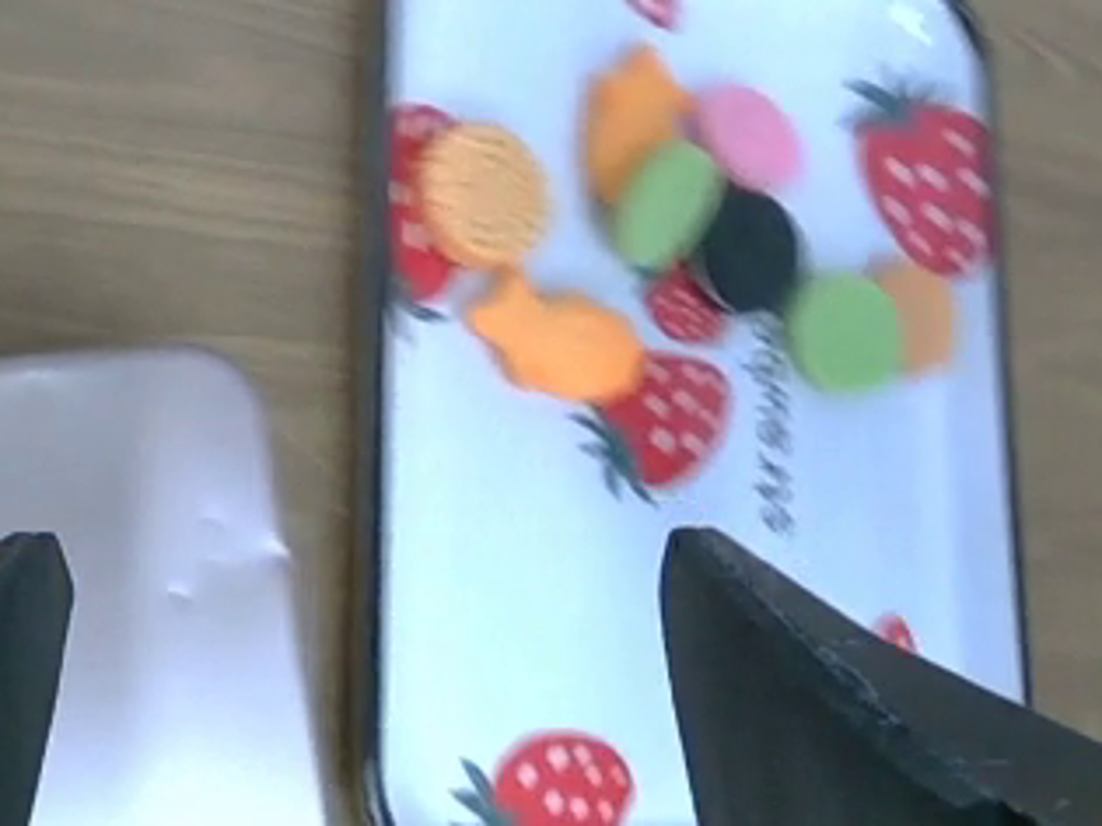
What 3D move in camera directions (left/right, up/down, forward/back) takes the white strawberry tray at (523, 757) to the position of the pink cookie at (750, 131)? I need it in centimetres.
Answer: 8.9 centimeters right; 20.9 centimeters up; 6.4 centimeters forward.
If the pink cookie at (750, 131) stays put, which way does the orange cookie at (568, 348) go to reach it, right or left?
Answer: Right.
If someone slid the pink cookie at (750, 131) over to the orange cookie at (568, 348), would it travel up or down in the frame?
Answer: Down.
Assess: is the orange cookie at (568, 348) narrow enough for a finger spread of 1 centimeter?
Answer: No.
